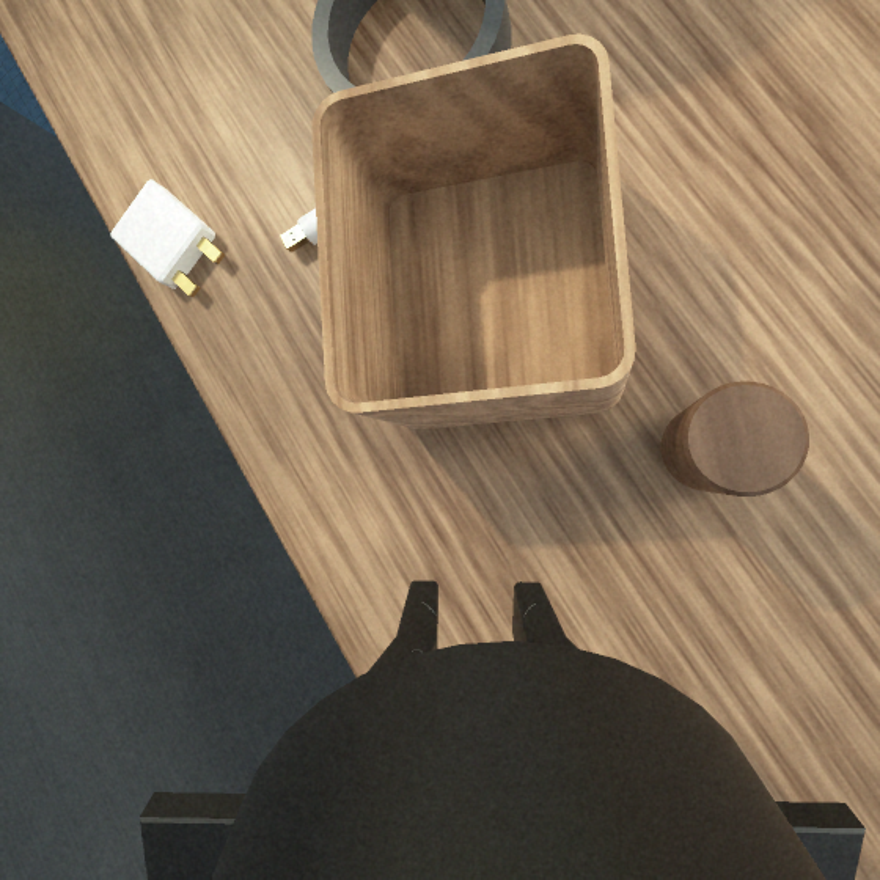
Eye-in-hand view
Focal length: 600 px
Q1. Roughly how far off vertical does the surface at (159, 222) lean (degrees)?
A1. 90 deg.

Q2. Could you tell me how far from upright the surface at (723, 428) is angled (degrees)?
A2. 90 deg.

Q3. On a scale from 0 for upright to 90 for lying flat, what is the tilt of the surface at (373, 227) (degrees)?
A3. 0 deg.

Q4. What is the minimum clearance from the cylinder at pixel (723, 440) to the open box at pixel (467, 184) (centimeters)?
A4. 2.3 cm.

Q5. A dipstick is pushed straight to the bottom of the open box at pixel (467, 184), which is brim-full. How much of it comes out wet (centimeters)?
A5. 7.7 cm.

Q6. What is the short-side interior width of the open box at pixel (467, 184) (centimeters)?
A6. 9.9 cm.

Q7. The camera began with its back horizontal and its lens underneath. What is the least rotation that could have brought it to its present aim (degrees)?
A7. 15 deg.

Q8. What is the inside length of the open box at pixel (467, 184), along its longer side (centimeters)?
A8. 11.2 cm.

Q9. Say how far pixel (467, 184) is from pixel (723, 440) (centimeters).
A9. 17.3 cm.

